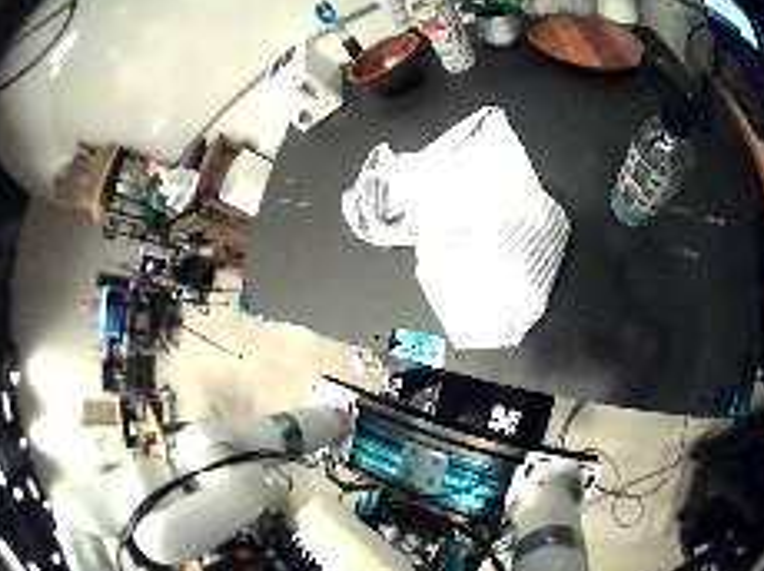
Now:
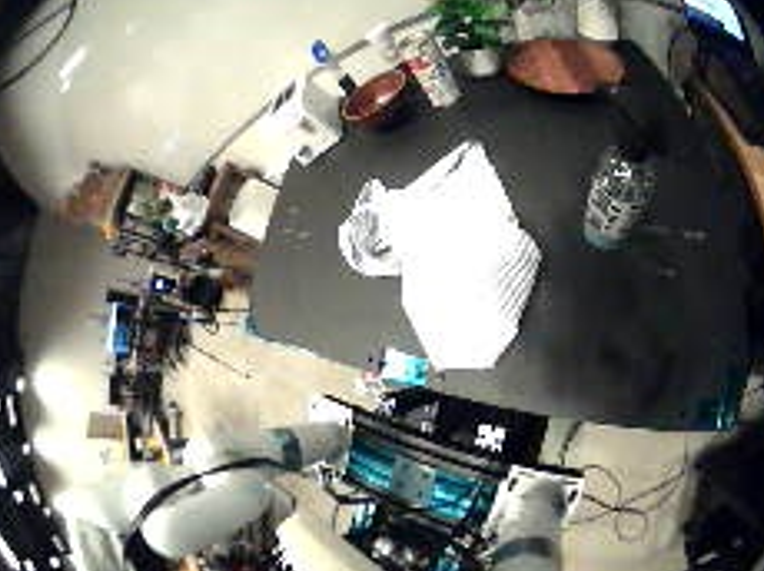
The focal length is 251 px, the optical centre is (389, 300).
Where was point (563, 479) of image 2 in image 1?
[579, 464]
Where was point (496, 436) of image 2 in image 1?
[510, 419]
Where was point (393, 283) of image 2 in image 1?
[406, 254]
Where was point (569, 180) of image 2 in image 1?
[596, 153]
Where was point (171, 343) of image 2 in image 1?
[162, 325]
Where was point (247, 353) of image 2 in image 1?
[240, 333]
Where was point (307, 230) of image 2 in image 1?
[306, 200]
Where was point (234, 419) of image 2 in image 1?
[229, 403]
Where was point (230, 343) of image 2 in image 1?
[223, 323]
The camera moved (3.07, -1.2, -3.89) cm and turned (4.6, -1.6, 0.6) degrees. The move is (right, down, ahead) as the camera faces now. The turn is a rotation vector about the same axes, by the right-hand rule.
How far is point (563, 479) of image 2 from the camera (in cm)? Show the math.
Same point in image 1: (579, 464)
Lens distortion: too large to triangulate
Estimated depth ≈ 29.2 cm
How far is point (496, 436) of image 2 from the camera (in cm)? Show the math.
Same point in image 1: (510, 419)
Lens distortion: too large to triangulate
Estimated depth ≈ 41.6 cm
